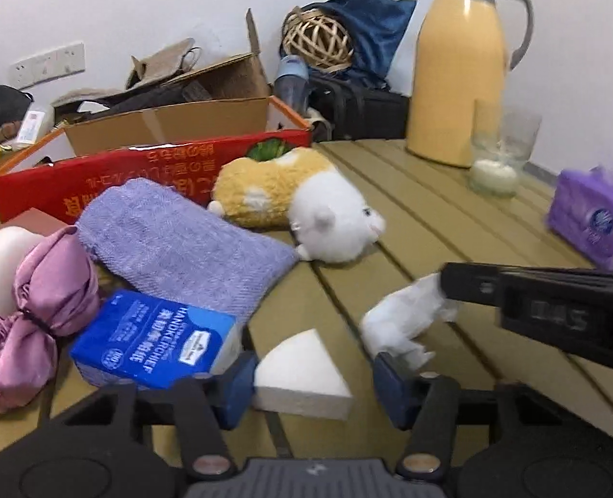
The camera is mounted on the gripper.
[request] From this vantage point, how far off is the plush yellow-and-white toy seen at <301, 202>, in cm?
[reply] Around 25.3 centimetres.
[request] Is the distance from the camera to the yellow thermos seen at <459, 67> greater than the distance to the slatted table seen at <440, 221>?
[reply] Yep.
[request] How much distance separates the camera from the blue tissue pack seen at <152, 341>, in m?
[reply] Around 0.151 metres.
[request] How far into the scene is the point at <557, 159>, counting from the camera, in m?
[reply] Around 1.464 metres.
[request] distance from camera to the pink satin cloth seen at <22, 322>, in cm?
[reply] Around 13.4 centimetres.
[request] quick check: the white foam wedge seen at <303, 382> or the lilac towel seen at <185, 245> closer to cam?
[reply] The white foam wedge.
